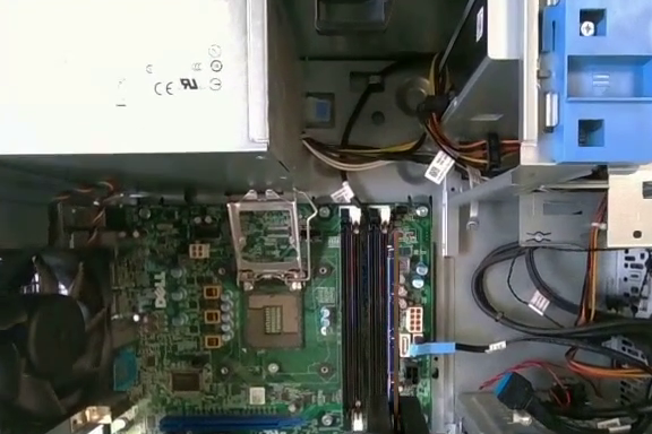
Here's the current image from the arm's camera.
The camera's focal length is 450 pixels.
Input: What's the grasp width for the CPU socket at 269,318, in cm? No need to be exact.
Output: I'd put it at 4 centimeters.
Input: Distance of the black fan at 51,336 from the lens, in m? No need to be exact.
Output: The depth is 0.23 meters.
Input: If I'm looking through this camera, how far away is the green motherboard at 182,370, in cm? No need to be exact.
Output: Roughly 33 centimeters from the viewpoint.
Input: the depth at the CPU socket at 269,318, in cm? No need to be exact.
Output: That's 33 centimeters.
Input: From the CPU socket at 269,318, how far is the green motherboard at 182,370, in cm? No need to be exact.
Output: Looks like 8 centimeters.
